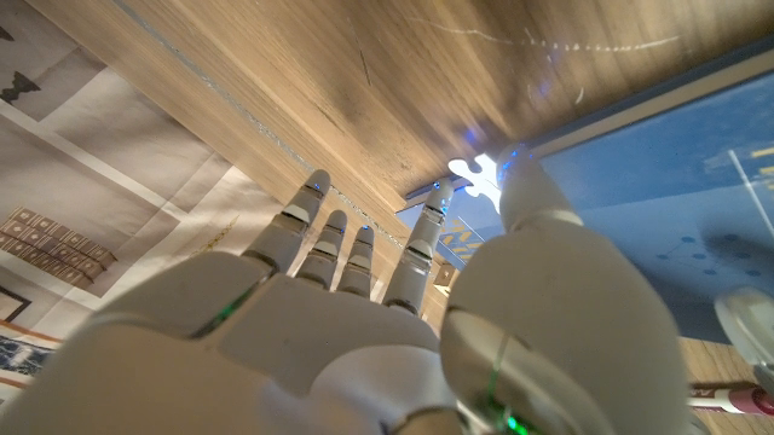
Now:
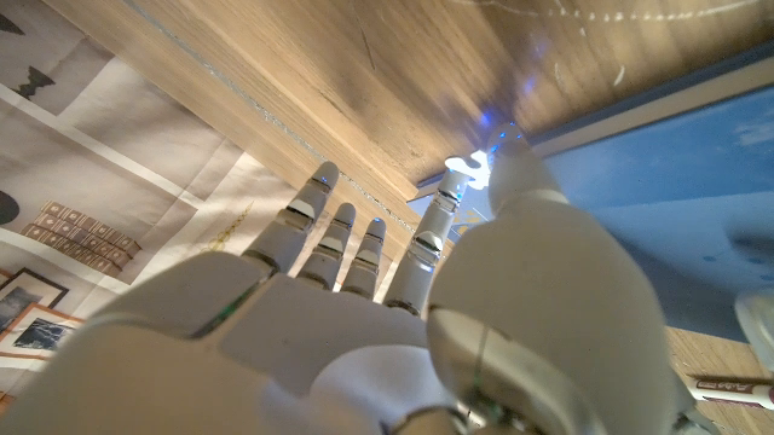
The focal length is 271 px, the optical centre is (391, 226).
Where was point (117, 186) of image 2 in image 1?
[96, 194]
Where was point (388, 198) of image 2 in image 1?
[376, 211]
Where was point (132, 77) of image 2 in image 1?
[123, 88]
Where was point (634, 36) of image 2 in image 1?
[589, 64]
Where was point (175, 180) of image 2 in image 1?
[159, 191]
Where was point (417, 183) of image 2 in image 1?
[406, 194]
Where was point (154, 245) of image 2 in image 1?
[130, 257]
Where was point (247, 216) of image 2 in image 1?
[231, 230]
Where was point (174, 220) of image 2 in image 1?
[155, 231]
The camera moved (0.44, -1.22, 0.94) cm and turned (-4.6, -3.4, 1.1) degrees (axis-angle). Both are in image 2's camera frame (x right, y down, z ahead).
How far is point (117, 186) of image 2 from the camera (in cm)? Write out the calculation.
Match in image 1: (96, 194)
Lens distortion: small
Corrected for the turn = (96, 194) rotated by (4.6, 3.4, -1.1) degrees = (125, 180)
Shift in x = 125 - 117 = 8 px, too small to triangulate
Depth ~ 43.5 cm
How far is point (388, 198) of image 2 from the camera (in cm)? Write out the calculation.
Match in image 1: (376, 211)
Lens distortion: small
Corrected for the turn = (376, 211) rotated by (4.6, 3.4, -1.1) degrees = (392, 189)
Shift in y = 189 - 198 = -9 px, too small to triangulate
Depth ~ 31.9 cm
